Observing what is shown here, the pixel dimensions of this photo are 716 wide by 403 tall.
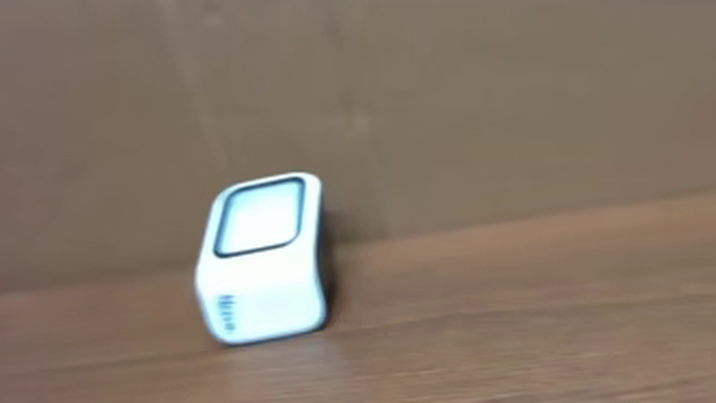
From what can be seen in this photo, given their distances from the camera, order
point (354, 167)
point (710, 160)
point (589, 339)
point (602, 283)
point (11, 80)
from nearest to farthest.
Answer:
point (589, 339), point (602, 283), point (710, 160), point (354, 167), point (11, 80)

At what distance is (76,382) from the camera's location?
0.561 metres

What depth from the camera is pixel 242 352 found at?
0.532 metres

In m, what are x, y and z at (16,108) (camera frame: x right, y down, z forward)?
(-0.316, -0.085, 0.712)

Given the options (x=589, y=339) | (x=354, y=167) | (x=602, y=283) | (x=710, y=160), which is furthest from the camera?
(x=354, y=167)

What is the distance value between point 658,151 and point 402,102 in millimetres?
224

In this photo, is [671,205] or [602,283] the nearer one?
[602,283]

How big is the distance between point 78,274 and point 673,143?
604 millimetres

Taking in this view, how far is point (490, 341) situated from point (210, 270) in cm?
21.6

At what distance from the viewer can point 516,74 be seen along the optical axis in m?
0.580

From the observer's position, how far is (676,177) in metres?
0.575

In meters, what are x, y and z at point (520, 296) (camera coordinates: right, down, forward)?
(0.119, 0.069, 0.494)

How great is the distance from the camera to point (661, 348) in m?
0.394

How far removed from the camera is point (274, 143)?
65.8cm

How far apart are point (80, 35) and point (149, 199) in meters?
0.157

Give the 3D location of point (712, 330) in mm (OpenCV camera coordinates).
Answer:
(215, 78, 395)

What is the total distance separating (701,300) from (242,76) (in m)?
0.424

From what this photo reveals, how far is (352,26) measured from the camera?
60.1 centimetres

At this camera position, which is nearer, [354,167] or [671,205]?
[671,205]

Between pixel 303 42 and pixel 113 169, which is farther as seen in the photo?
pixel 113 169

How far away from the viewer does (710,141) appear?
55.8 cm

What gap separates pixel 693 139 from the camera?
22.07 inches

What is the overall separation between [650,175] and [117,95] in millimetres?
483
